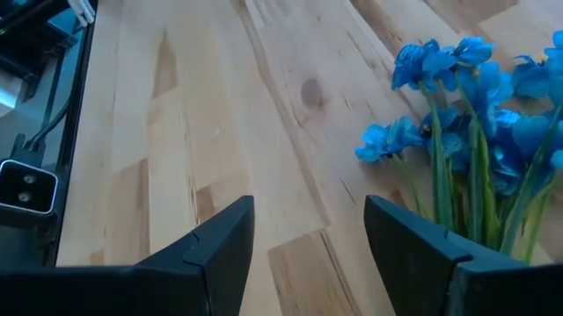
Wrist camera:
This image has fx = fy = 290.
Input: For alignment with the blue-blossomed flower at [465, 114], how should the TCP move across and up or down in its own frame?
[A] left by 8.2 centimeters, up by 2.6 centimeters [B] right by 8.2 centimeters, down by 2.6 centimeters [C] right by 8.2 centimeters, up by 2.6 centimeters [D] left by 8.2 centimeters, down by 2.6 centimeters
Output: [C] right by 8.2 centimeters, up by 2.6 centimeters
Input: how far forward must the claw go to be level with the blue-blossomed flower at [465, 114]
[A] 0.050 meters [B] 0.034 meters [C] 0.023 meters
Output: [A] 0.050 meters
